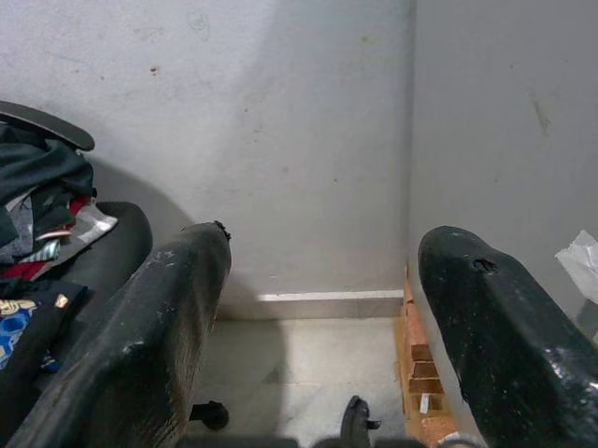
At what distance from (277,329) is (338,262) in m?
0.27

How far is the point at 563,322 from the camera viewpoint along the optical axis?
6.0cm

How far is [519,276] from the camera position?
0.228 feet

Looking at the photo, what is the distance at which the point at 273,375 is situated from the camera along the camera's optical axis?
909 mm

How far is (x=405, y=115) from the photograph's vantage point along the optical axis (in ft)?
2.11

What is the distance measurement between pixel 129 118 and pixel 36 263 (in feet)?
0.98

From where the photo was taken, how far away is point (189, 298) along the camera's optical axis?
0.230 ft

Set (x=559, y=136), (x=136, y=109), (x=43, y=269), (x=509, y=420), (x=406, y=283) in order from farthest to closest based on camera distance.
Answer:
(x=406, y=283)
(x=136, y=109)
(x=43, y=269)
(x=559, y=136)
(x=509, y=420)

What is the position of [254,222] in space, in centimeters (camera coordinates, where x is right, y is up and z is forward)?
(-9.8, 0.9, 82.4)

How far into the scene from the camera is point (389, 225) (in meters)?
0.80

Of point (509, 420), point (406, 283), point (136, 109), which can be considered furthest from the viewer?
point (406, 283)

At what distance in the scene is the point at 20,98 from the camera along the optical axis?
2.234 ft

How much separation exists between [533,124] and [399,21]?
37.5cm

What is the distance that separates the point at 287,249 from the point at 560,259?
0.66 meters

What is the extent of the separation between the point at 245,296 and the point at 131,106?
51.8cm

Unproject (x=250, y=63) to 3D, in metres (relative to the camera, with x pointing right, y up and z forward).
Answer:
(-0.080, 0.267, 0.620)

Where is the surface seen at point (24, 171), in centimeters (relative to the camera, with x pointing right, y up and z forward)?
(-39.4, 8.0, 54.5)

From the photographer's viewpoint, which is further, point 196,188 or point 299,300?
point 299,300

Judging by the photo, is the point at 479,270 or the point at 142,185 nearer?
the point at 479,270

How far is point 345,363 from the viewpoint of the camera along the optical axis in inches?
35.61

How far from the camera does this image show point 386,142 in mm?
683

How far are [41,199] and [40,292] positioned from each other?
141mm
